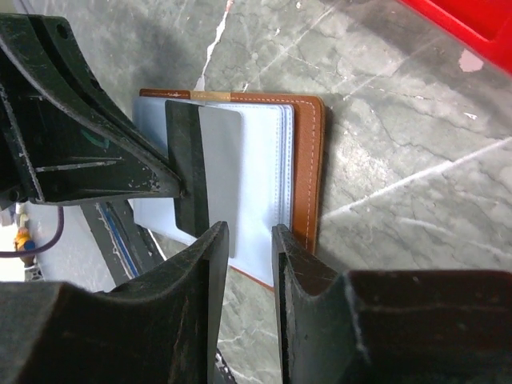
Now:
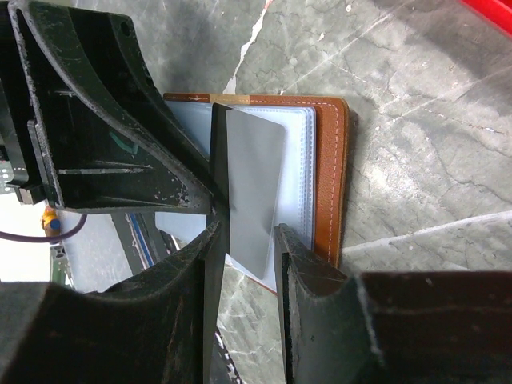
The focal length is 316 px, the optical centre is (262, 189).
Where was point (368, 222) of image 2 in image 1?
[330, 192]
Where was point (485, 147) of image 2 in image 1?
[418, 112]
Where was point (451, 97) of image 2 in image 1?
[388, 73]
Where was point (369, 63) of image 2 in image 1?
[319, 51]
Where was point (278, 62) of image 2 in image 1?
[241, 58]
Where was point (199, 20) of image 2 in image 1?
[167, 26]
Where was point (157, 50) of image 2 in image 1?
[127, 58]
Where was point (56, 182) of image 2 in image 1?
[35, 179]
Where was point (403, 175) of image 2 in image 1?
[356, 146]
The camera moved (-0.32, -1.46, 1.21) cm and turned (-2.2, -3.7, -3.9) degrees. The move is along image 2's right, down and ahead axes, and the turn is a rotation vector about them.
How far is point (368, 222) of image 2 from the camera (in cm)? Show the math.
In image 1: (330, 192)
Lens distortion: small
With the camera's turn undone = (330, 192) rotated by (2.2, 3.7, 3.9) degrees = (352, 185)
Disparity in y = 185 - 222 = -37 px
Pixels from centre = 185 - 189 = -4 px
Depth = (focal length × move down - pixels from centre × move ahead) / disparity = (316 × (-1.46) - (-4) × 1.21) / (-37) = (-461.36 - (-4.84)) / (-37) = -456.52 / (-37) = 12.3 cm
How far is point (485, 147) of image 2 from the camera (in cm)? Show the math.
In image 1: (418, 112)
Lens distortion: small
With the camera's turn undone = (418, 112) rotated by (2.2, 3.7, 3.9) degrees = (452, 108)
Disparity in y = 108 - 147 = -39 px
Pixels from centre = 108 - 189 = -81 px
Depth = (focal length × move down - pixels from centre × move ahead) / disparity = (316 × (-1.46) - (-81) × 1.21) / (-39) = (-461.36 - (-98.01)) / (-39) = -363.35 / (-39) = 9.3 cm
